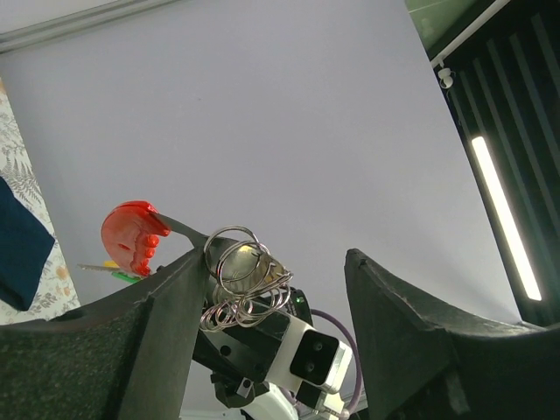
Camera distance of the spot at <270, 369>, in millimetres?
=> Approximately 285 millimetres
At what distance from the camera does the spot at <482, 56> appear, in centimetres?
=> Approximately 222.7 centimetres
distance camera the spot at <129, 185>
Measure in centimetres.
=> Approximately 77.1 centimetres
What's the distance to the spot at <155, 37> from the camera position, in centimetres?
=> Approximately 79.5 centimetres
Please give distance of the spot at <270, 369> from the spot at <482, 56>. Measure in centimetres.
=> Approximately 263.6 centimetres
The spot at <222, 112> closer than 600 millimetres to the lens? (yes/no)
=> No
